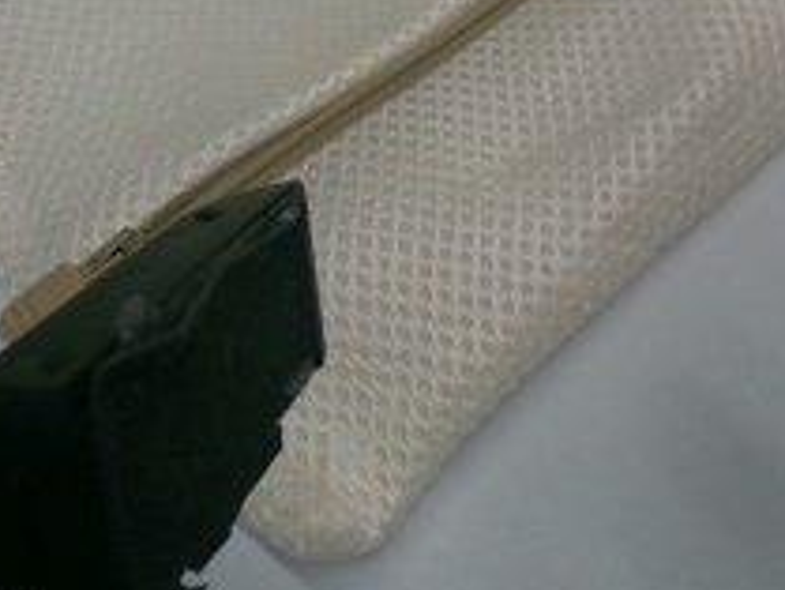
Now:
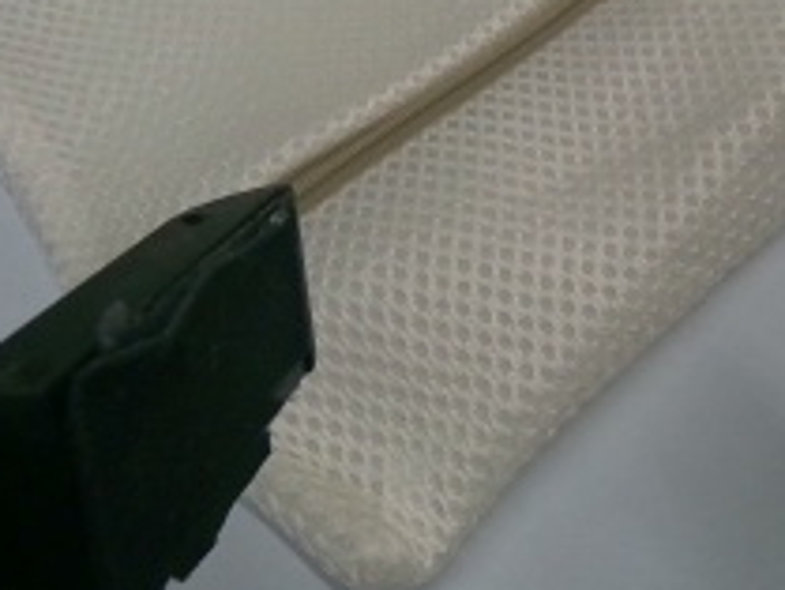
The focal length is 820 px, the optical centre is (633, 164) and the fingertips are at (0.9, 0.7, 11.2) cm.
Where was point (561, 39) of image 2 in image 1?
[499, 28]
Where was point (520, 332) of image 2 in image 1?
[460, 310]
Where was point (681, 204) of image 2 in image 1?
[615, 185]
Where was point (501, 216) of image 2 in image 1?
[441, 198]
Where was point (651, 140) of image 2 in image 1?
[586, 124]
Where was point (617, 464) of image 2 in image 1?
[556, 433]
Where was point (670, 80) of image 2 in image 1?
[604, 67]
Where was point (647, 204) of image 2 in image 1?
[583, 186]
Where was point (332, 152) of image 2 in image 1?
[273, 140]
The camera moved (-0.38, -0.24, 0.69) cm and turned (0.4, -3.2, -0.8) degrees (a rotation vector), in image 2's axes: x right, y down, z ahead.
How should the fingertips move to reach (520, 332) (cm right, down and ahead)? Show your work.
Match in image 1: (460, 310)
Lens distortion: small
With the camera's turn undone = (460, 310) rotated by (-0.4, 3.2, 0.8) degrees = (505, 312)
Parallax in y = 312 - 332 = -20 px
Pixels from centre = 312 - 164 = 148 px
Depth = (focal length * move down - pixels from centre * move ahead) / parallax = (820 * (-0.24) - 148 * 0.69) / (-20) = (-196.8 - 102.12) / (-20) = -298.92 / (-20) = 14.9 cm
Right of the camera = (x - centre x) * depth / focal length = (520 - 633) * 14.9 / 820 = -2.1 cm
Down from the camera = (y - centre y) * depth / focal length = (332 - 164) * 14.9 / 820 = 3.1 cm
From the fingertips = (right, down, depth) - fingertips = (-2.1, 3.1, 14.9) - (0.9, 0.7, 11.2) = (-3.0, 2.4, 3.7) cm
Between the fingers? no
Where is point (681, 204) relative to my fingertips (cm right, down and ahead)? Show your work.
Match in image 1: (615, 185)
Lens distortion: small
With the camera's turn undone = (615, 185) rotated by (-0.4, 3.2, 0.8) degrees = (660, 191)
Parallax in x = 660 - 681 = -21 px
Pixels from centre = 660 - 633 = 27 px
Depth = (focal length * move right - pixels from centre * move ahead) / parallax = (820 * (-0.38) - 27 * 0.69) / (-21) = (-311.6 - 18.63) / (-21) = -330.23 / (-21) = 15.7 cm
Right of the camera = (x - centre x) * depth / focal length = (681 - 633) * 15.7 / 820 = 0.9 cm
Down from the camera = (y - centre y) * depth / focal length = (204 - 164) * 15.7 / 820 = 0.8 cm
From the fingertips = (right, down, depth) - fingertips = (0.9, 0.8, 15.7) - (0.9, 0.7, 11.2) = (0.0, 0.1, 4.5) cm
Between the fingers? no
